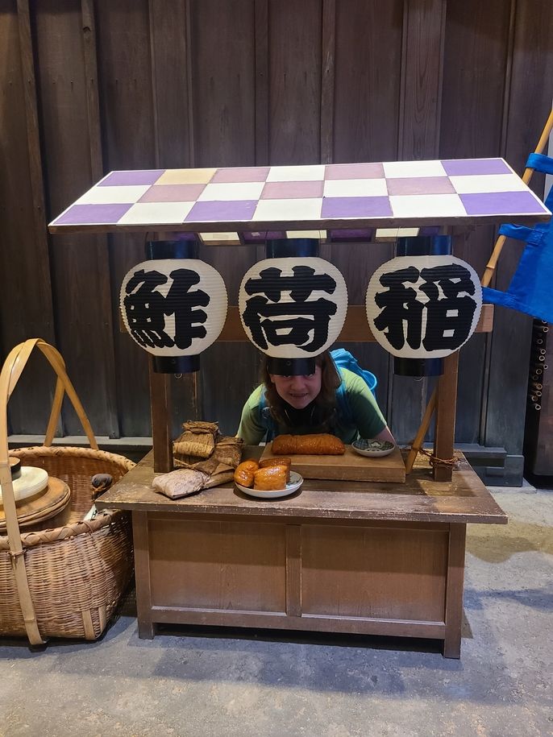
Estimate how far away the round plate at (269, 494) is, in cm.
237.9
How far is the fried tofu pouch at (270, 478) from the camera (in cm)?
239.1
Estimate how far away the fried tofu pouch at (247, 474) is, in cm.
247.2
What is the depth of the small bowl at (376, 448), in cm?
270.5
